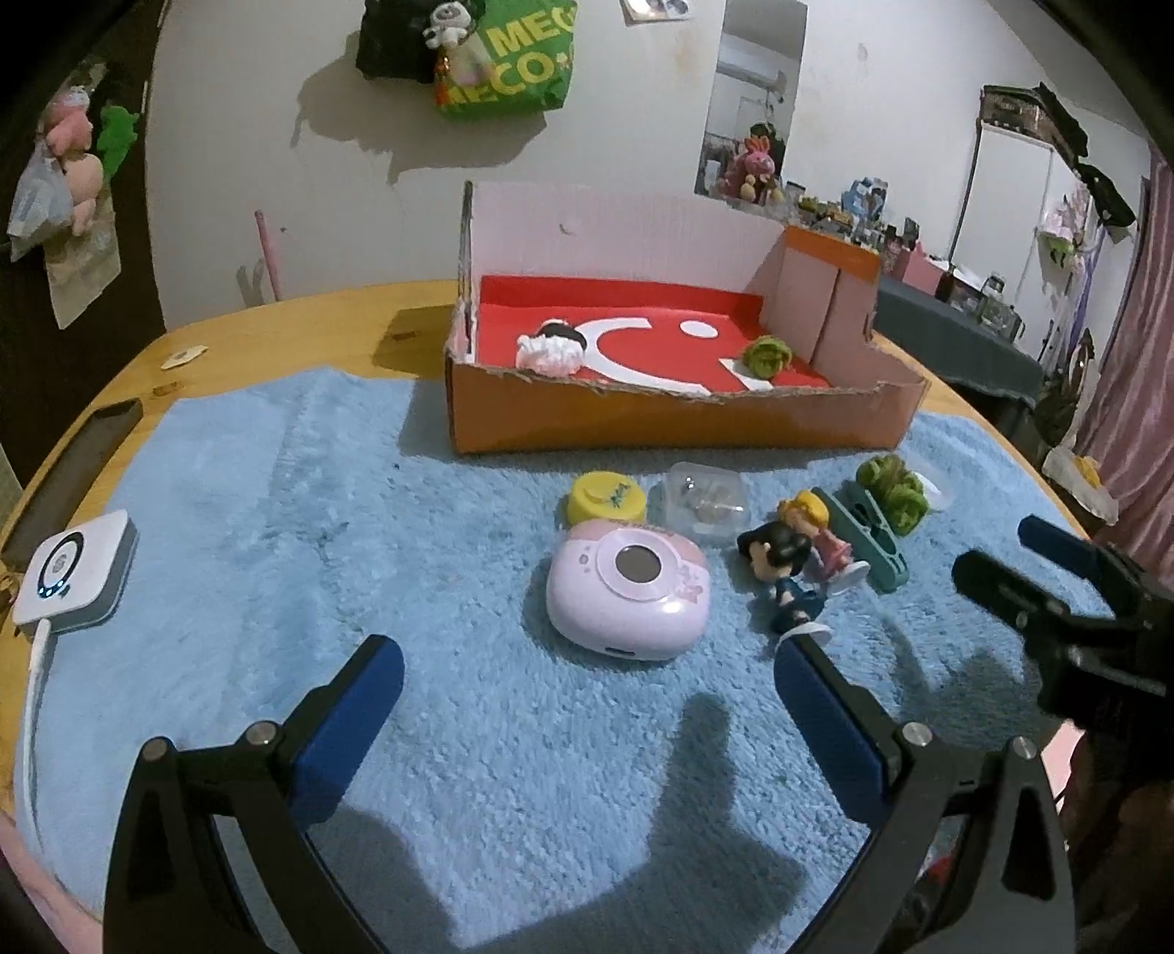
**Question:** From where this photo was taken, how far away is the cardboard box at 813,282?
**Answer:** approximately 30 centimetres

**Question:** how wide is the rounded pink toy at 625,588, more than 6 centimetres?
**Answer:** nope

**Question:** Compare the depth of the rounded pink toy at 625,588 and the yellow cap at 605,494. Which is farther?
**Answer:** the yellow cap

